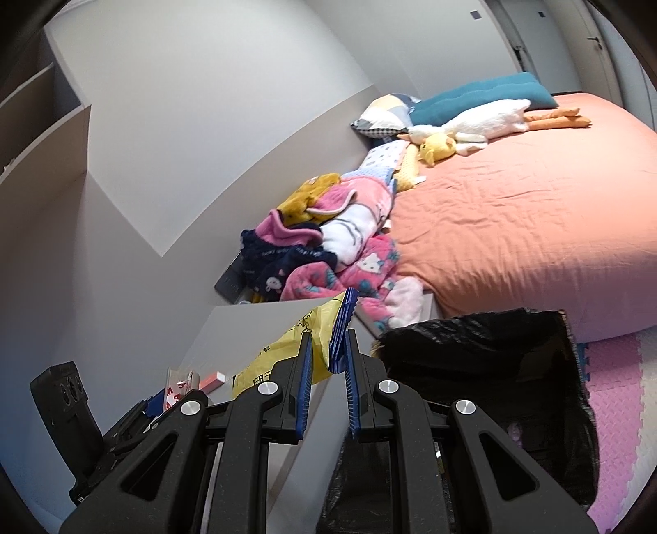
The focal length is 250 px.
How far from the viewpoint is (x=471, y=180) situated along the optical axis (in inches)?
33.87

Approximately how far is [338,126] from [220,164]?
91.7 cm

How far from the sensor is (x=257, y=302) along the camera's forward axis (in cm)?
74.7

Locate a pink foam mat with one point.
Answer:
[616, 411]

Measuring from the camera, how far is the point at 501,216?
25.81 inches

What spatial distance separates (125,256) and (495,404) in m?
0.911

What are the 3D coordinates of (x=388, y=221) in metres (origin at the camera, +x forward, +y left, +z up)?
(0.950, -0.232, 0.215)

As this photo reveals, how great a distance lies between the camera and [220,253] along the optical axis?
0.732m

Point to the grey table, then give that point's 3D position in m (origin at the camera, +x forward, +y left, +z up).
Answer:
(246, 329), at (0.497, 0.171, -0.110)

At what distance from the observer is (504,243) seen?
0.598 metres

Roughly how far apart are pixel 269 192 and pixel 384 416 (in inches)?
37.43

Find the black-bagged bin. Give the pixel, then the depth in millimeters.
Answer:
[493,370], 356 millimeters

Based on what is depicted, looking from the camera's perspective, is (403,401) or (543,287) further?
(543,287)

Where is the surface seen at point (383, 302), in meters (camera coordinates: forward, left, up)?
(0.658, -0.144, -0.071)

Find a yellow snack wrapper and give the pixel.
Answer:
(288, 349)

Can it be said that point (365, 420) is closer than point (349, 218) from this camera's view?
Yes

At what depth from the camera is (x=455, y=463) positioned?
0.158 feet

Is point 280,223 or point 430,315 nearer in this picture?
point 280,223

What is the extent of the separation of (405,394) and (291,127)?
1.240 m

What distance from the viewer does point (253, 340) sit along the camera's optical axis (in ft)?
1.486

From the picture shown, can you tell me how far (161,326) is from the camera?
1.840 ft
